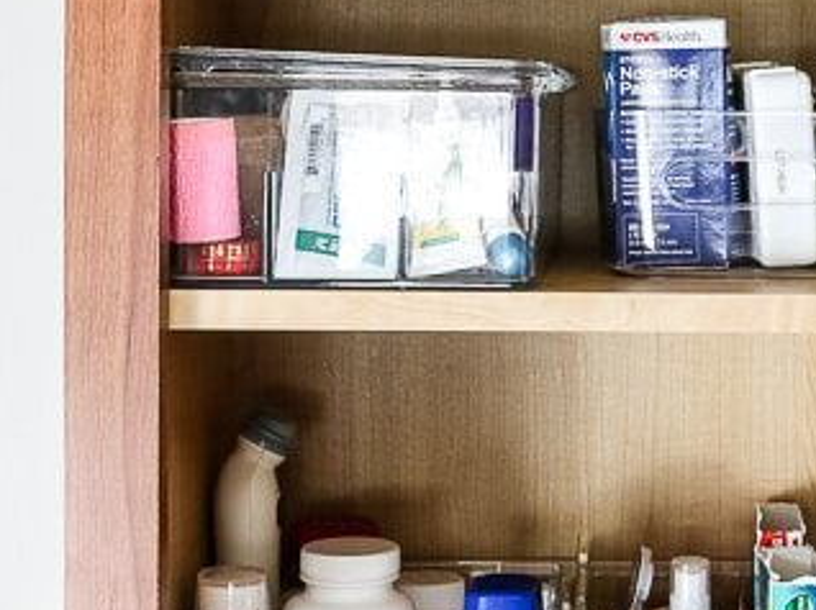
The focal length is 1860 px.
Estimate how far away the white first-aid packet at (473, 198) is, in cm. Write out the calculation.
Edge pixels: (462, 89), (467, 285)
True size ~ 9.0 cm
Size in pixels = sqrt((467 - 462)**2 + (285 - 89)**2) = 196 px
Depth = focal length * true size / size in pixels = 1860 * 9.0 / 196 = 85.4 cm
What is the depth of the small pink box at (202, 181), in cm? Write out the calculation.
Edge pixels: (206, 117), (206, 246)
True size ~ 5.8 cm
Size in pixels = 246 - 117 = 129 px
Depth = focal length * true size / size in pixels = 1860 * 5.8 / 129 = 83.6 cm
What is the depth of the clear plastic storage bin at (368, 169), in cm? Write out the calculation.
Edge pixels: (168, 166), (543, 176)
True size ~ 17.1 cm
Size in pixels = sqrt((543 - 168)**2 + (176 - 166)**2) = 375 px
Depth = focal length * true size / size in pixels = 1860 * 17.1 / 375 = 84.8 cm
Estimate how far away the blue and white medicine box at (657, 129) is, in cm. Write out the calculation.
Edge pixels: (663, 19), (671, 271)
True size ~ 12.2 cm
Size in pixels = sqrt((671 - 663)**2 + (271 - 19)**2) = 252 px
Depth = focal length * true size / size in pixels = 1860 * 12.2 / 252 = 90.0 cm
